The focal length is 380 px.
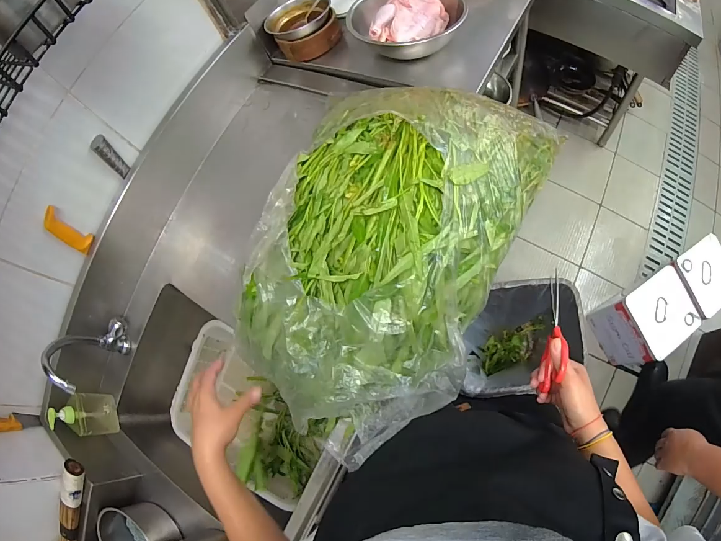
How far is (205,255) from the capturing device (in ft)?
2.347

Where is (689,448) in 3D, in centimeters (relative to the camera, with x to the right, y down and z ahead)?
(53.7, 30.3, 40.5)

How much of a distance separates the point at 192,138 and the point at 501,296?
81.1 cm

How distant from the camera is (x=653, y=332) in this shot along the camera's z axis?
875mm

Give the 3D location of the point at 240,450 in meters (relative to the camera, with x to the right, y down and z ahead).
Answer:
(-0.254, 0.358, 0.685)

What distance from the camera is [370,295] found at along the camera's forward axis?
478 mm

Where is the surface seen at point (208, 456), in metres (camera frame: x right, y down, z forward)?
(-0.182, 0.209, 0.378)

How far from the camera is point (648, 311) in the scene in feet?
2.954

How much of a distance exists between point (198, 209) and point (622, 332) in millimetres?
1256

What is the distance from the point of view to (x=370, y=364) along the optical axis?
1.692ft

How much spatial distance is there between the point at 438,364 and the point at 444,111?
0.354 metres

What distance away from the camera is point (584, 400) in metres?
0.361

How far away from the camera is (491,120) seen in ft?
1.665

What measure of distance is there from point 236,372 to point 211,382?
47.1 centimetres

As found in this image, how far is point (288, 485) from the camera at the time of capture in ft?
2.478

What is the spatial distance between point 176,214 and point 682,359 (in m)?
1.753

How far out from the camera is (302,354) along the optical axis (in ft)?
1.683

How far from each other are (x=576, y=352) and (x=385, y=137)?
68.8cm
